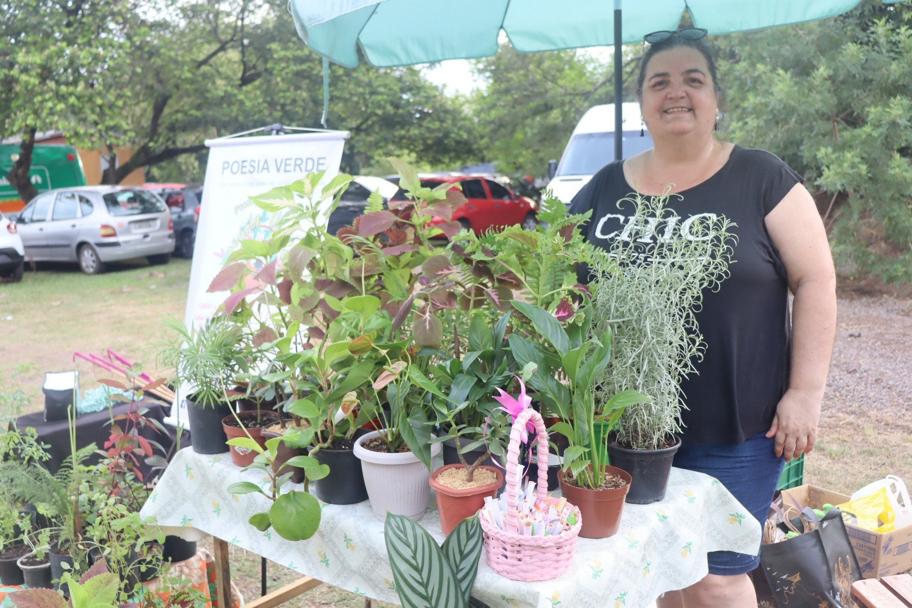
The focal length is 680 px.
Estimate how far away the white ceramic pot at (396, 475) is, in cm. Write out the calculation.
Edges: (382, 429), (382, 521)
Real span ≈ 16.6 cm
Span in the image = 521 − 429 = 92 px
Depth = focal length × real span / span in the image = 680 × 16.6 / 92 = 122.7 cm
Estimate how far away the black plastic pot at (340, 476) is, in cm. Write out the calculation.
Edges: (340, 450), (340, 504)
Real span ≈ 10.4 cm
Span in the image = 504 − 450 = 54 px
Depth = focal length × real span / span in the image = 680 × 10.4 / 54 = 131.0 cm
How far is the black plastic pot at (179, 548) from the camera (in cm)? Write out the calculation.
Edges: (163, 548), (196, 548)
Real span ≈ 9.6 cm
Span in the image = 196 − 163 = 33 px
Depth = focal length × real span / span in the image = 680 × 9.6 / 33 = 197.8 cm
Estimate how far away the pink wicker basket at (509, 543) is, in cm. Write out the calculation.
Edges: (541, 415), (487, 562)
Real span ≈ 23.7 cm
Span in the image = √((541 − 487)² + (562 − 415)²) = 157 px
Depth = focal length × real span / span in the image = 680 × 23.7 / 157 = 102.6 cm
